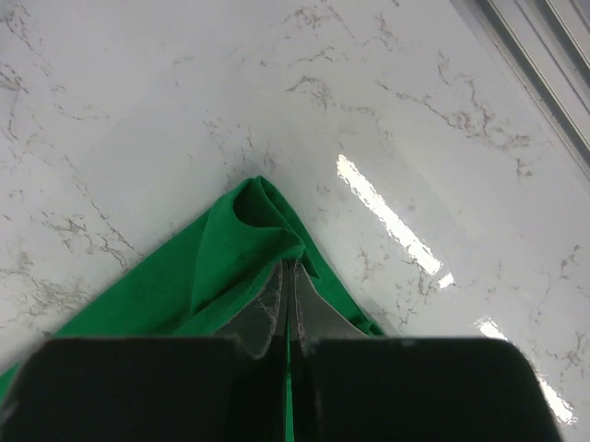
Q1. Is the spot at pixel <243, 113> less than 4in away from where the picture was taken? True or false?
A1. False

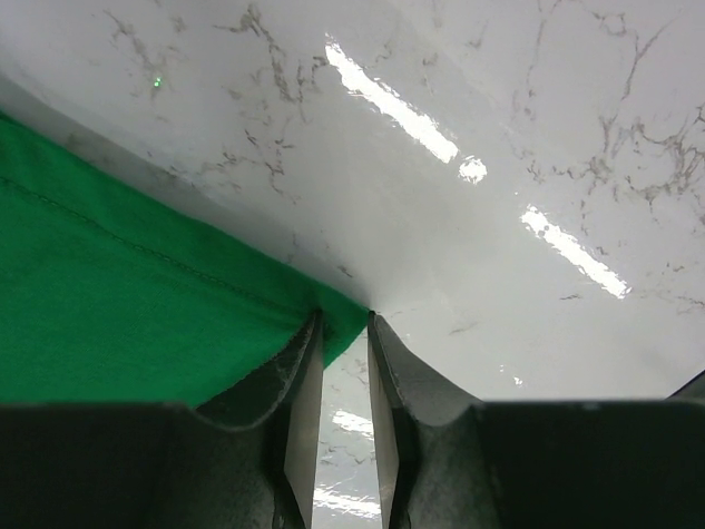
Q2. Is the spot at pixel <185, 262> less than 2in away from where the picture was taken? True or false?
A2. False

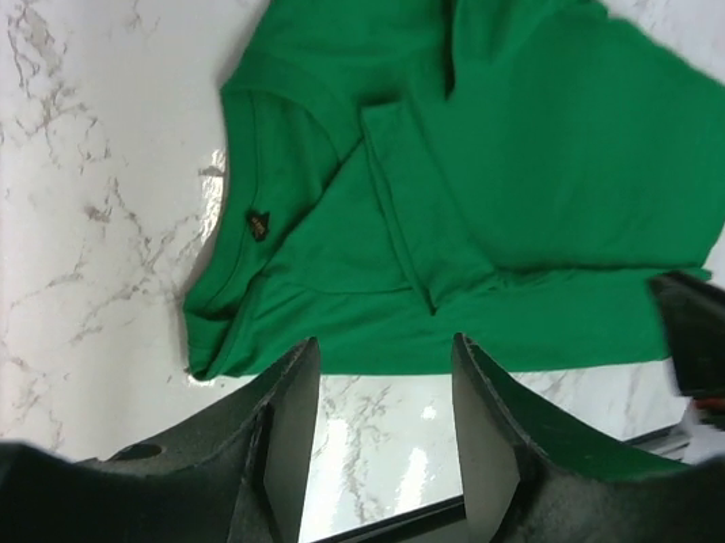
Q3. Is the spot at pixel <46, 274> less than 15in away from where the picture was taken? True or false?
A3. True

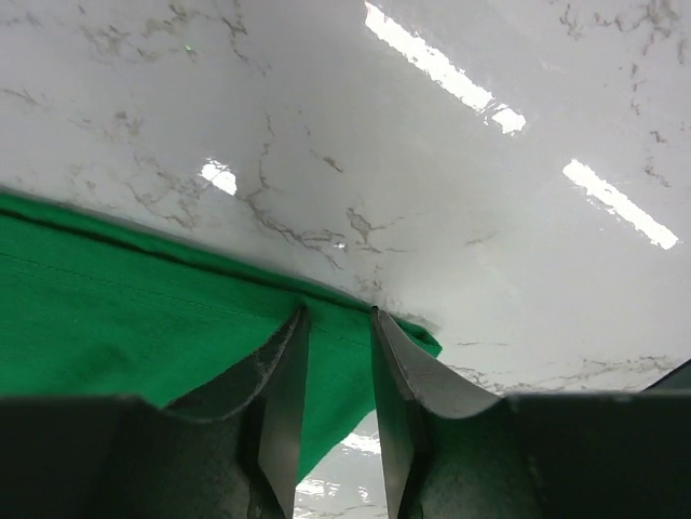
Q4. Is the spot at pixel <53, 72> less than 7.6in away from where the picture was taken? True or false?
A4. True

